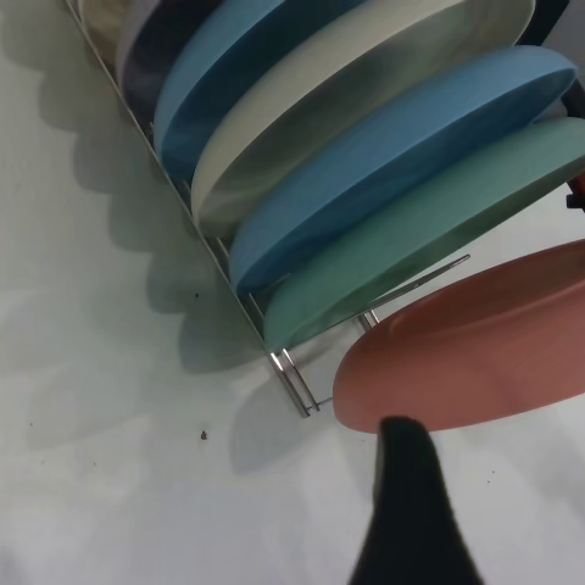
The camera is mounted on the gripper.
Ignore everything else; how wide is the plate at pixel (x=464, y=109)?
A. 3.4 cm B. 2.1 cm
A
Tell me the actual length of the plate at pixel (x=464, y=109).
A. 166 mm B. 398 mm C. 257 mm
A
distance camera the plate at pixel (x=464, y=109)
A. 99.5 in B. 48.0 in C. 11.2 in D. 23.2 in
C
